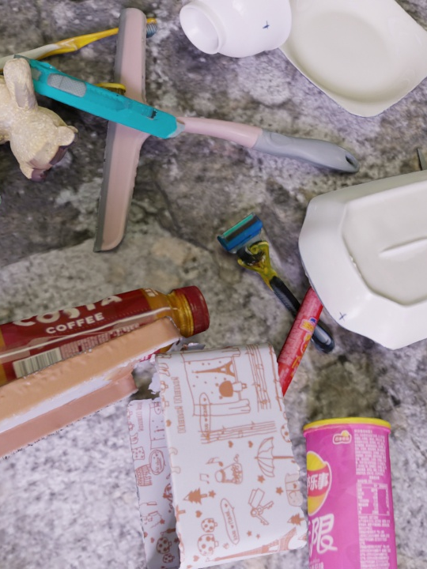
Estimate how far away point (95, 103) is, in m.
0.622
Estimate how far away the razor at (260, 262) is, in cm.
64.6
